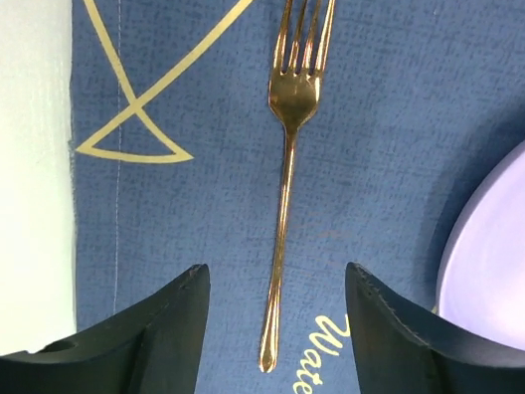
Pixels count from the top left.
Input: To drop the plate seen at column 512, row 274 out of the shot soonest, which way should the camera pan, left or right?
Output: left
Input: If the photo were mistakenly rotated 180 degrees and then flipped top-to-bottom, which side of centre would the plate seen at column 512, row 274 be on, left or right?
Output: left
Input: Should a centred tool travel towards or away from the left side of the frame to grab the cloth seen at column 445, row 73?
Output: away from
